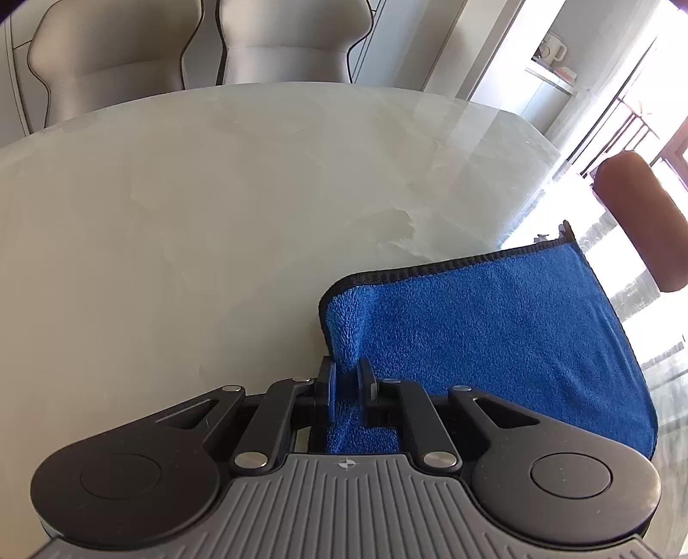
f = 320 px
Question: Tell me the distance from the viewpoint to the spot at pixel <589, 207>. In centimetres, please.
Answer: around 45.9 cm

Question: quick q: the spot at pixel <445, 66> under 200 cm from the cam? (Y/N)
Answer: Y

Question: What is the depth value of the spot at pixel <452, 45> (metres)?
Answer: around 1.013 m

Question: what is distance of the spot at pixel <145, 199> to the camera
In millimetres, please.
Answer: around 202 mm

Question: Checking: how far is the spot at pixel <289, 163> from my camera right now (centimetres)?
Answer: around 25.9 cm

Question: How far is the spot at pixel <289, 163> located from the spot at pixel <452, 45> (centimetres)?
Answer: around 132.1 cm

